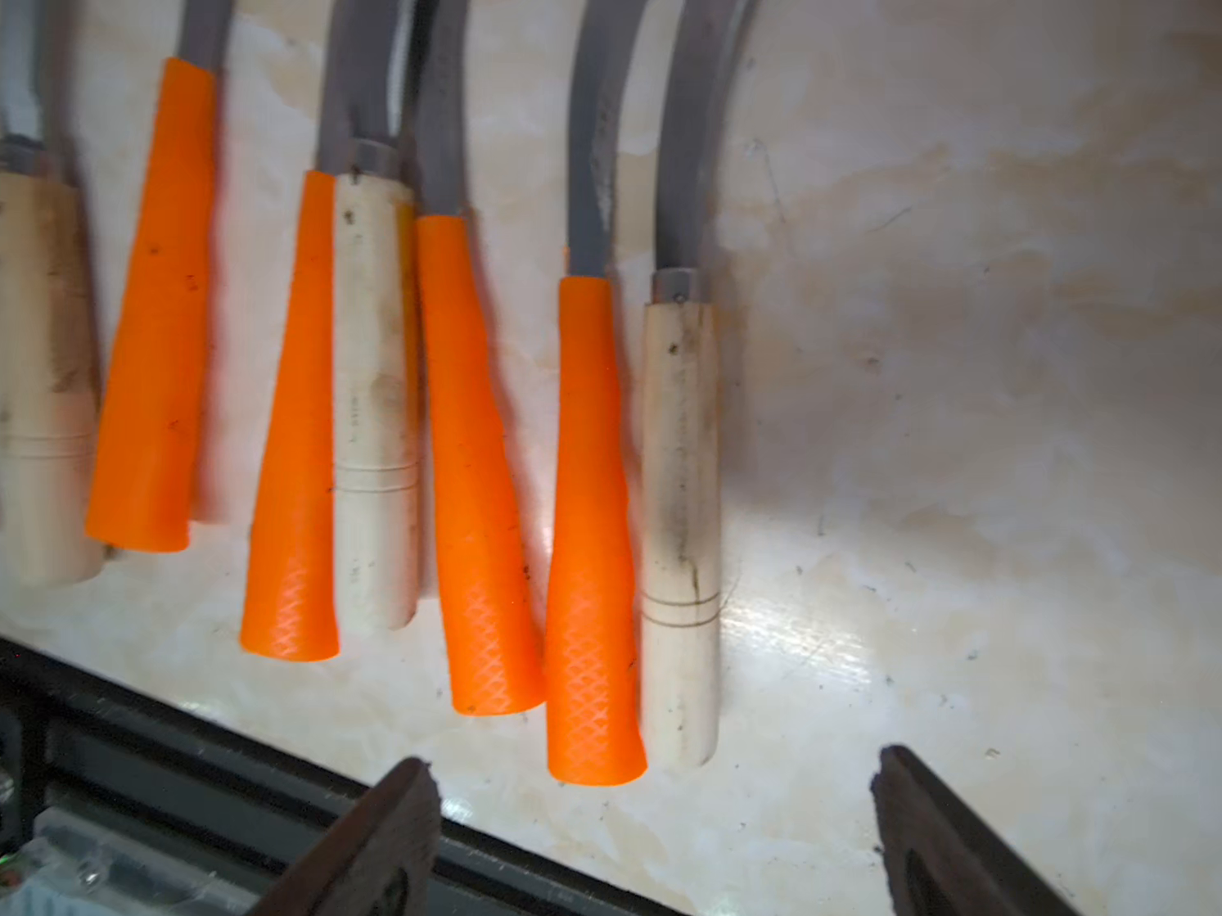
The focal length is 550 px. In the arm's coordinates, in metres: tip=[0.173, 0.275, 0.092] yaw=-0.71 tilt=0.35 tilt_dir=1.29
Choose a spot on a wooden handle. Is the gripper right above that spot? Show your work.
Wooden handle: at (679, 512)
Where the gripper would land: (695, 627)
Offset right in the picture ≈ -0.005 m
Offset up in the picture ≈ 0.032 m
Picture right, in the arm's axes = (cos(yaw), sin(yaw)) = (cos(-0.71), sin(-0.71)) = (0.758, -0.652)
Picture up, in the arm's axes = (-sin(yaw), cos(yaw)) = (0.652, 0.758)
Move = offset right × picture right + offset up × picture up = -0.005 × (0.758, -0.652) + 0.032 × (0.652, 0.758) = (0.017, 0.028) m
Target = tip + move = (0.173, 0.275) + (0.017, 0.028) = (0.190, 0.303) m
Length of the move = √(0.017² + 0.028²) = 0.033 m
Lined up (within 0.02 m)? 0.033 ≥ 0.02, so no
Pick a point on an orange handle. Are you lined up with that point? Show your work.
Orange handle: at (592, 528)
Where the gripper would land: (695, 627)
Offset right in the picture ≈ -0.033 m
Offset up in the picture ≈ 0.024 m
Picture right, in the arm's axes = (cos(yaw), sin(yaw)) = (cos(-0.71), sin(-0.71)) = (0.758, -0.652)
Picture up, in the arm's axes = (-sin(yaw), cos(yaw)) = (0.652, 0.758)
Move = offset right × picture right + offset up × picture up = -0.033 × (0.758, -0.652) + 0.024 × (0.652, 0.758) = (-0.009, 0.040) m
Target = tip + move = (0.173, 0.275) + (-0.009, 0.040) = (0.164, 0.315) m
Length of the move = √((-0.009)² + 0.040²) = 0.041 m
Lined up (within 0.02 m)? 0.041 ≥ 0.02, so no
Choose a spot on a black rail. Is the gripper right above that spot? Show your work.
Black rail: at (230, 747)
Where the gripper would land: (695, 627)
Offset right in the picture ≈ -0.185 m
Offset up in the picture ≈ -0.068 m
Picture right, in the arm's axes = (cos(yaw), sin(yaw)) = (cos(-0.71), sin(-0.71)) = (0.758, -0.652)
Picture up, in the arm's axes = (-sin(yaw), cos(yaw)) = (0.652, 0.758)
Move = offset right × picture right + offset up × picture up = -0.185 × (0.758, -0.652) + (-0.068) × (0.652, 0.758) = (-0.185, 0.069) m
Target = tip + move = (0.173, 0.275) + (-0.185, 0.069) = (-0.012, 0.344) m
Length of the move = √((-0.185)² + 0.069²) = 0.197 m
Lined up (within 0.02 m)? 0.197 ≥ 0.02, so no
